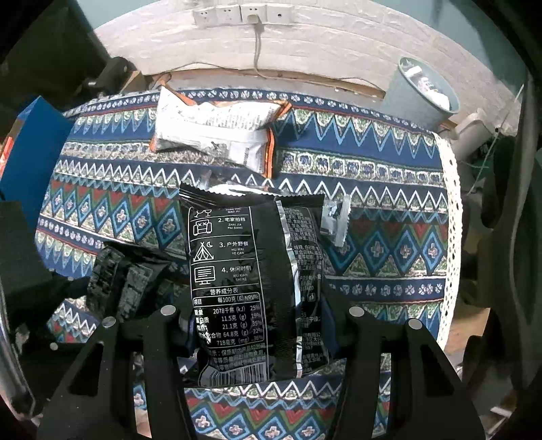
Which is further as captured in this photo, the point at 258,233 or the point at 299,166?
the point at 299,166

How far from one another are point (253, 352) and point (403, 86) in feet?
2.193

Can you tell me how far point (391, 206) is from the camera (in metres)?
0.189

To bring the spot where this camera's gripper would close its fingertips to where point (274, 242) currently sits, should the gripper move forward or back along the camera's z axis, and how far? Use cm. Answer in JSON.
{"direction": "back", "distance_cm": 3.1}

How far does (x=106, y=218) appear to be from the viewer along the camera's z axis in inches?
8.21

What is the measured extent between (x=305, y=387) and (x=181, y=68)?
3.515 feet

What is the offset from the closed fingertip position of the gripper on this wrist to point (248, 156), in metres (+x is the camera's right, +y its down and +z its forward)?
(-0.014, -0.094, 0.057)

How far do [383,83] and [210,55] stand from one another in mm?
695

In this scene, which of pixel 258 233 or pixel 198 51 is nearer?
pixel 258 233

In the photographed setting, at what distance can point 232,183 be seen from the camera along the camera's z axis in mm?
211

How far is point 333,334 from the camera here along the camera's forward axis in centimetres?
7.1

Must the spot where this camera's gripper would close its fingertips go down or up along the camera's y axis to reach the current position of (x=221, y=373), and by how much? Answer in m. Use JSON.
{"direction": "down", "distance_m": 0.032}

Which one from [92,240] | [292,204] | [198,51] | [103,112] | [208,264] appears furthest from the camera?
[198,51]

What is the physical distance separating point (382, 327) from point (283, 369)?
48mm

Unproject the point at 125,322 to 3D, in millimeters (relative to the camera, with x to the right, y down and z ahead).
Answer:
(-61, 46, 70)

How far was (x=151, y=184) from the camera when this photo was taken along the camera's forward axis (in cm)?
21.8

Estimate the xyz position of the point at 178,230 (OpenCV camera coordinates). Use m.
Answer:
(-0.088, 0.012, 0.207)

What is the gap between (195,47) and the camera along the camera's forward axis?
0.587 m

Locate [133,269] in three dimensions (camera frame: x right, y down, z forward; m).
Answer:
(-0.112, 0.043, 0.153)

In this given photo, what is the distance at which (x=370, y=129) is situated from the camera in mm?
201

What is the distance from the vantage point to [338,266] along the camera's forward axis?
188 millimetres

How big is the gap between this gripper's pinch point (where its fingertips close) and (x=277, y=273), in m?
0.040

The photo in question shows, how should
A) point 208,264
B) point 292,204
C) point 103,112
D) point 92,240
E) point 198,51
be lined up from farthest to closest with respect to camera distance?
point 198,51
point 103,112
point 92,240
point 292,204
point 208,264

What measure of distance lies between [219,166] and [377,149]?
180mm

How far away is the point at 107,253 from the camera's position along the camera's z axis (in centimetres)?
15.0

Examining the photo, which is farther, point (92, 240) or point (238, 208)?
point (92, 240)

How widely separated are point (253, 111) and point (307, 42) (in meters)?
0.649
